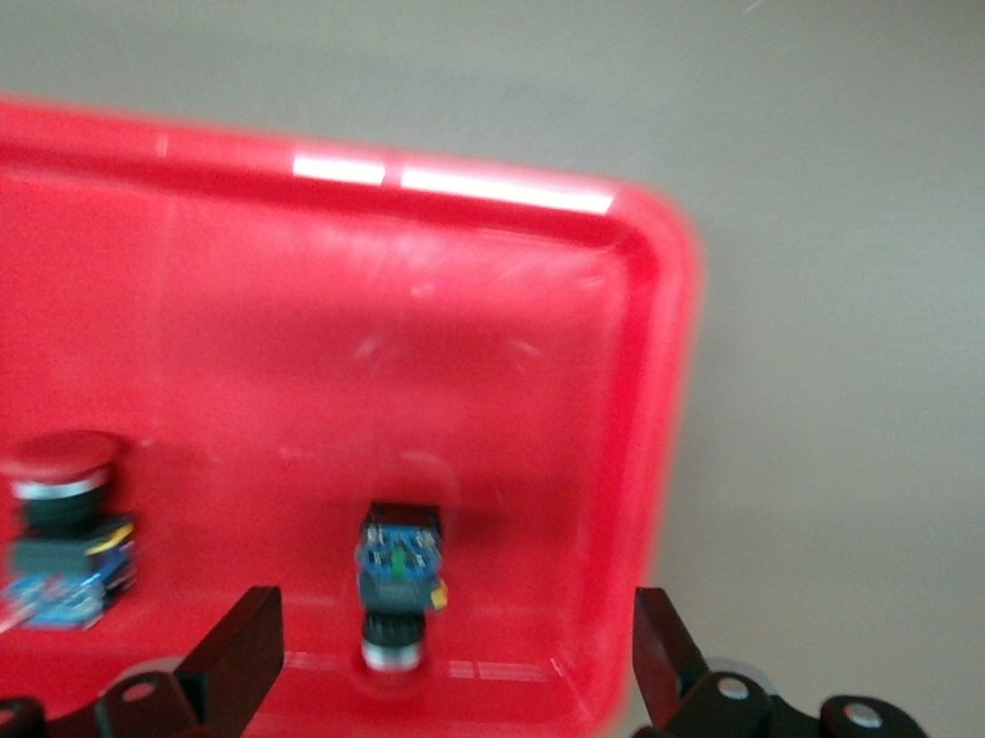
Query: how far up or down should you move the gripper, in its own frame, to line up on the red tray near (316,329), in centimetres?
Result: Up by 7.4 centimetres.
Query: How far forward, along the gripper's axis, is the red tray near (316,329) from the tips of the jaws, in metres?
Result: 0.109 metres.
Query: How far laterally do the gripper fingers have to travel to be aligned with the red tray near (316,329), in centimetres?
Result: Left by 7.1 centimetres.
